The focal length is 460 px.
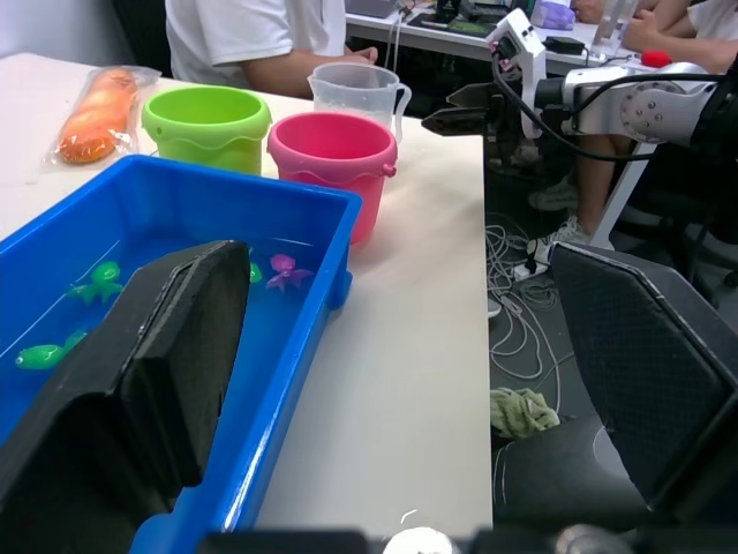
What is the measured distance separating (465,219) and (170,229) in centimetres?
28.9

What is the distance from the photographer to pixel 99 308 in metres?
0.326

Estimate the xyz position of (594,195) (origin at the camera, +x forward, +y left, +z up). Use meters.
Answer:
(1.452, -0.738, 0.255)

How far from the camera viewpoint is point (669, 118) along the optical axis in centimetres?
39.2

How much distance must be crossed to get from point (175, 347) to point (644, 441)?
0.231 ft

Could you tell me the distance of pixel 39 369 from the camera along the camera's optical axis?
10.97 inches

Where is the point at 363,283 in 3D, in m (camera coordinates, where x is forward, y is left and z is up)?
(0.391, 0.002, -0.007)

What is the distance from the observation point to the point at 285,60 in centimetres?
88.4

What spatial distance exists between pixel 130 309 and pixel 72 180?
501 millimetres

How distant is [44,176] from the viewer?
1.553 ft

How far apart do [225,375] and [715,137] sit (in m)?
0.452

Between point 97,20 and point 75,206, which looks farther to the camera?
point 97,20

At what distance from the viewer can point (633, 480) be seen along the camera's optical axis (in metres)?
0.071

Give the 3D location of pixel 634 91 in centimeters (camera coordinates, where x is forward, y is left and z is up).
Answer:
(40.6, -24.4, 16.6)

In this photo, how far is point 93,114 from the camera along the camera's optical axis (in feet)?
1.738

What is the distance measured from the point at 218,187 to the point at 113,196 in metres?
0.076

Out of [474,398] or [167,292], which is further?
[474,398]

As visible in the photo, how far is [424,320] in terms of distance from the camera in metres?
0.366

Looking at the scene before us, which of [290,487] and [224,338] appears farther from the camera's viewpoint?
[290,487]

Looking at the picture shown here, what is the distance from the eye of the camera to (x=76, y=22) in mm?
827

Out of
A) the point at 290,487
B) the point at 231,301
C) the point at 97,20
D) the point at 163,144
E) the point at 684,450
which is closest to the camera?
the point at 684,450

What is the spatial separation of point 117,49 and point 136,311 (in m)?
1.083

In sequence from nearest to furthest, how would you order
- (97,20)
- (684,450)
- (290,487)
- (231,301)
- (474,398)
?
(684,450), (231,301), (290,487), (474,398), (97,20)
